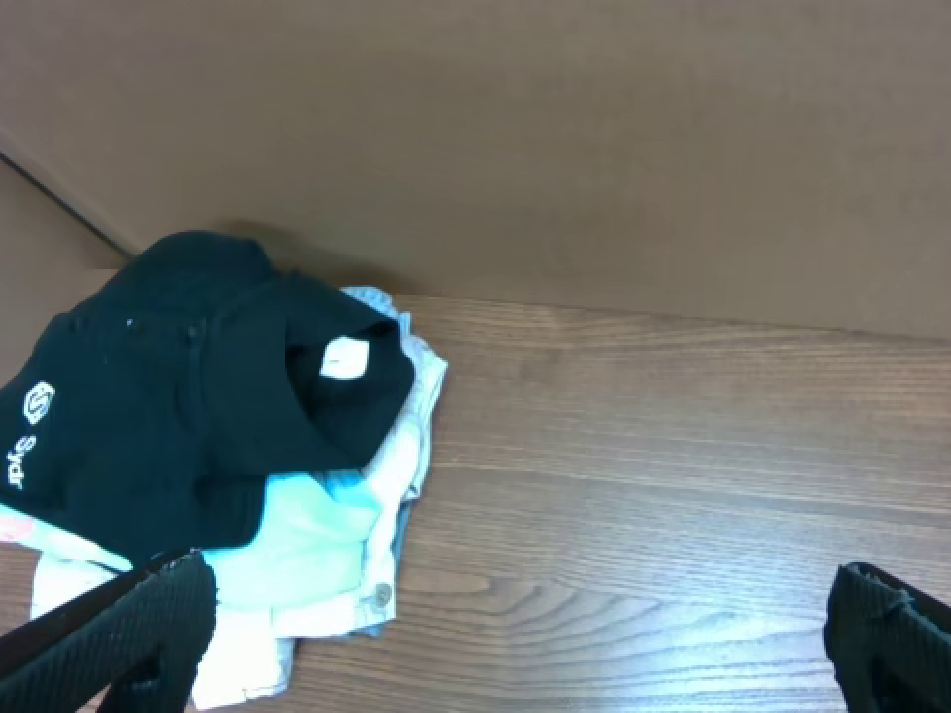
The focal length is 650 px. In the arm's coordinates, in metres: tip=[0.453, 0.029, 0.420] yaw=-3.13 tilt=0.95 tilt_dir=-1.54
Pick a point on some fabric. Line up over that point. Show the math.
Fabric: pixel (177, 397)
Spot straight below the gripper: (539, 680)
Error right in the picture ≈ -0.209 m
Error up in the picture ≈ 0.140 m
Picture right, in the arm's axes = (cos(yaw), sin(yaw)) = (cos(-3.13), sin(-3.13)) = (-1.000, -0.012)
Picture up, in the arm's axes = (-sin(yaw), cos(yaw)) = (0.012, -1.000)
Move = error right * picture right + error up * picture up = -0.209 * (-1.000, -0.012) + 0.140 * (0.012, -1.000) = (0.211, -0.137) m
Target = tip + move = (0.453, 0.029) + (0.211, -0.137) = (0.664, -0.108) m
Distance to move = sqrt(0.211^2 + (-0.137)^2) = 0.252 m
Lined up before moving (within 0.02 m)? 0.252 >= 0.02, so no
